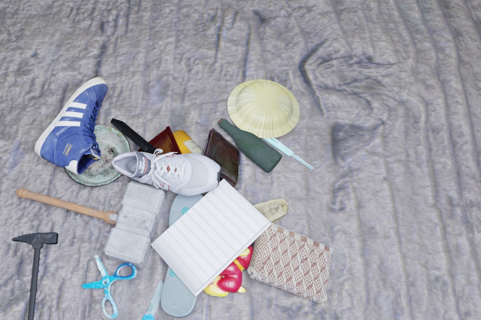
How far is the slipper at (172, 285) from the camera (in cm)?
86.4
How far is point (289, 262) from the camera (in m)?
0.834
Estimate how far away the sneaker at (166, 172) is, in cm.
84.3
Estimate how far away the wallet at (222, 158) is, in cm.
93.4
